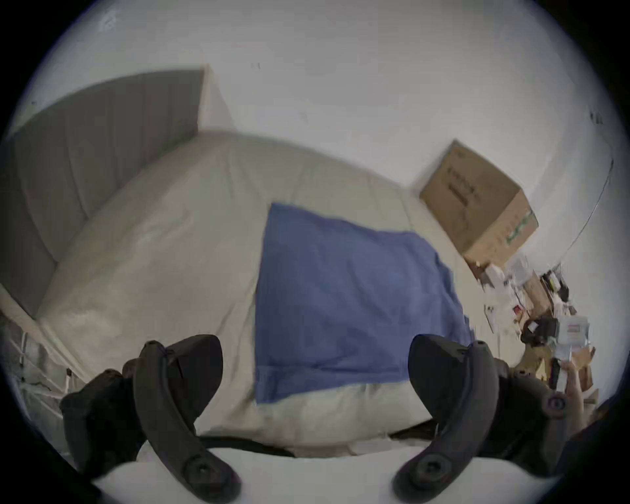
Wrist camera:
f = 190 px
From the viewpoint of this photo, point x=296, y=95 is 73.9 centimetres away.
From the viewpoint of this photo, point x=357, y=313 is 36.1 centimetres away.
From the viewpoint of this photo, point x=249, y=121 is 82.5 centimetres away.
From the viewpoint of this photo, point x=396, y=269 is 49.5 centimetres away.
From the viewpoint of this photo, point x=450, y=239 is 88.6 centimetres away.
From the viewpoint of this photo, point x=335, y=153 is 100.2 centimetres away.
